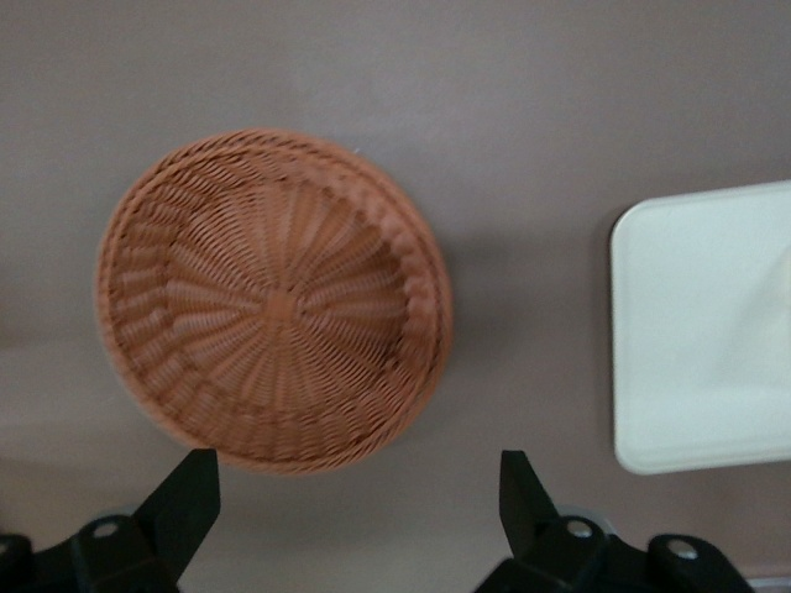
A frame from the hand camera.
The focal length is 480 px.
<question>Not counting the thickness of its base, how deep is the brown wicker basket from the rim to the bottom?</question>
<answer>~4.7 cm</answer>
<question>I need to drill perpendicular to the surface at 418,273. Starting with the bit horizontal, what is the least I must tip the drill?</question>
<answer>~32 degrees</answer>
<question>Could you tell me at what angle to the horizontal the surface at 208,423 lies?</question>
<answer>~56 degrees</answer>
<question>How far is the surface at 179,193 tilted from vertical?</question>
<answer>~32 degrees</answer>
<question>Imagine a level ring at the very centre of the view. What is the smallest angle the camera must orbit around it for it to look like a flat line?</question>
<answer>~76 degrees</answer>
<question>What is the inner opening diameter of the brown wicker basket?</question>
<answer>~27.3 cm</answer>
